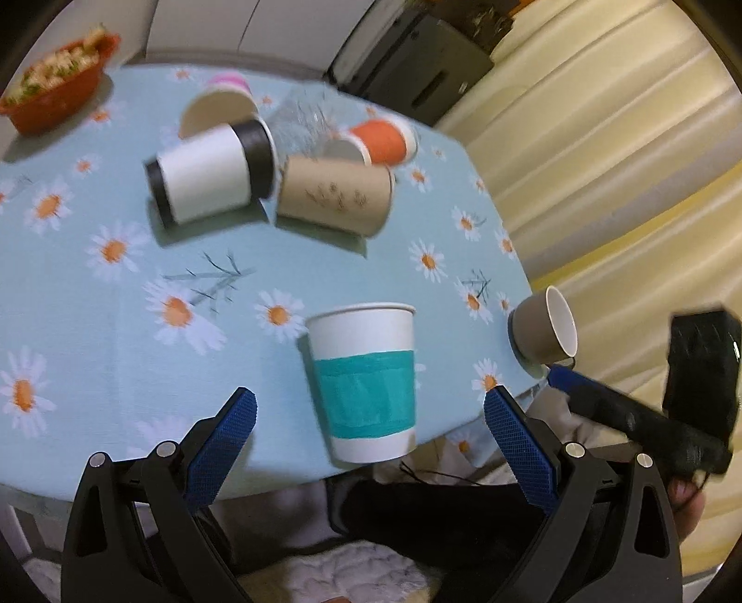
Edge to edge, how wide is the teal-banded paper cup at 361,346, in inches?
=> 2.3
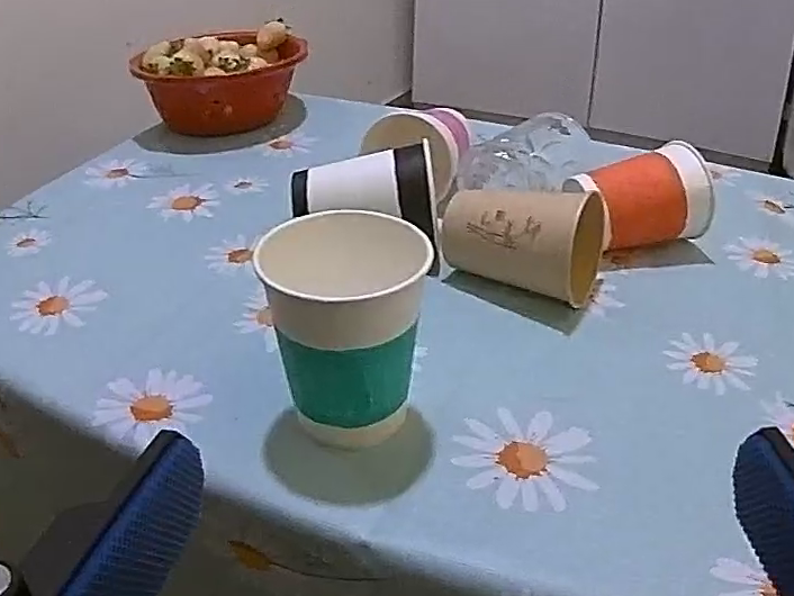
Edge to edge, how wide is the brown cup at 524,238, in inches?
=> 2.2
